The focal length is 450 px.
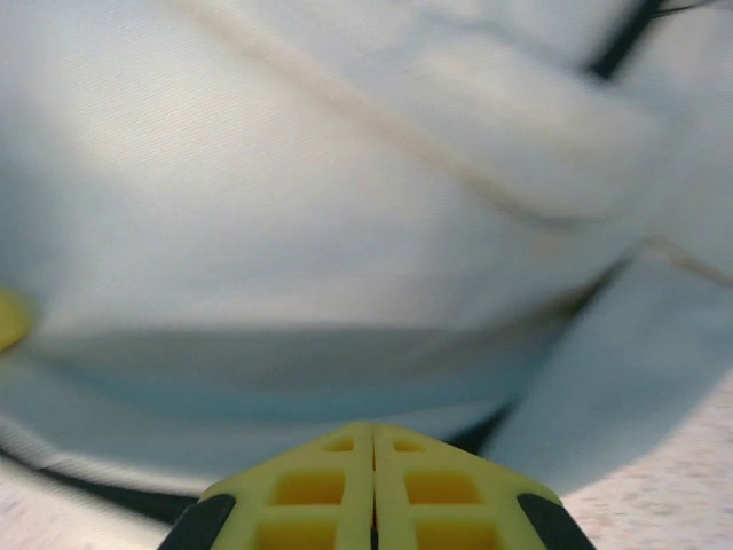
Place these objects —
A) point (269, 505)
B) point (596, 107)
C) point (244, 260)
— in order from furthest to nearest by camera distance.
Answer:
point (244, 260), point (596, 107), point (269, 505)

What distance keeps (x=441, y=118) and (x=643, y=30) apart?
6.3 centimetres

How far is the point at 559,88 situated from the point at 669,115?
36 mm

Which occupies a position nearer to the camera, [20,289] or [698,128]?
[698,128]

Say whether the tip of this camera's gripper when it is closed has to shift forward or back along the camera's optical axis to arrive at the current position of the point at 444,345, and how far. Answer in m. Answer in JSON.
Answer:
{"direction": "forward", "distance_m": 0.058}

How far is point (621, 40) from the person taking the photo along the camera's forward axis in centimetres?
13.0

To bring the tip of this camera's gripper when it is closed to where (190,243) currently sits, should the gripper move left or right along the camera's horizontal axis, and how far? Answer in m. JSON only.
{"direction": "left", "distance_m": 0.065}

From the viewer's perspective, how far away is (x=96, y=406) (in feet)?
0.556

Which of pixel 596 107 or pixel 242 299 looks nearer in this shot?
pixel 596 107

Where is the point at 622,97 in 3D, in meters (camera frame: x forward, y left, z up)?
(0.135, -0.077, 0.055)

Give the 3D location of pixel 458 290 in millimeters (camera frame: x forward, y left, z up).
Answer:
(147, -30, -4)

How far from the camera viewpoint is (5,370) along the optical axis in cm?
16.3

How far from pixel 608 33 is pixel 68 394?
0.726 feet

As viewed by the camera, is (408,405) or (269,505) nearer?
(269,505)

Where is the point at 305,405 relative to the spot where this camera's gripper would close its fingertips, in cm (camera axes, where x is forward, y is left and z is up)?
(7.0, 2.4, -1.1)

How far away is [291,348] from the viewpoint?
0.523 ft

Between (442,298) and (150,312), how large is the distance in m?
0.107

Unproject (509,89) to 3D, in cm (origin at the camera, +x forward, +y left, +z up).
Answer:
(13.5, -4.3, 5.8)

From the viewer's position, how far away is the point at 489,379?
15.3cm

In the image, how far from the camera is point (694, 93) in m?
0.133

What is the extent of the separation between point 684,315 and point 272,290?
13.8 cm

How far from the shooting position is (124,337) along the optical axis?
168 mm

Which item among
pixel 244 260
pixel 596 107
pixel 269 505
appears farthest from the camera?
pixel 244 260

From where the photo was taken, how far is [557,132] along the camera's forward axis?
0.447 feet

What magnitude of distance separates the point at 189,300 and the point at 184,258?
0.015 m

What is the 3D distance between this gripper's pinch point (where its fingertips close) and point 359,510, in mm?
33

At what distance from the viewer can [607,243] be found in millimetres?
148
